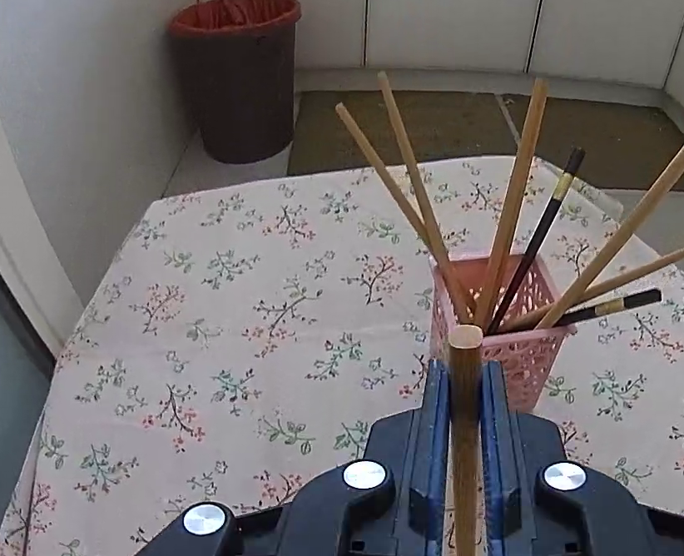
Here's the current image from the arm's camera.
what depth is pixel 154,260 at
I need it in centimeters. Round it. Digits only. 49
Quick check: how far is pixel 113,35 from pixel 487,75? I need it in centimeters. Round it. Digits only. 89
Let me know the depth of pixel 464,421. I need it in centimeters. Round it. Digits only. 12
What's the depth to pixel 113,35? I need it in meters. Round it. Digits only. 0.70
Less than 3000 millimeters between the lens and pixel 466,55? Yes.
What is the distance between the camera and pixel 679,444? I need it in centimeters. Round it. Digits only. 32
